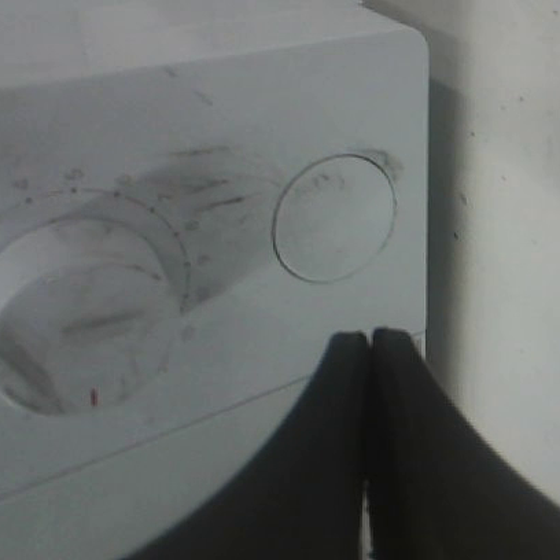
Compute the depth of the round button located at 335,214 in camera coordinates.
17.5 cm

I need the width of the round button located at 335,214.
3.4 cm

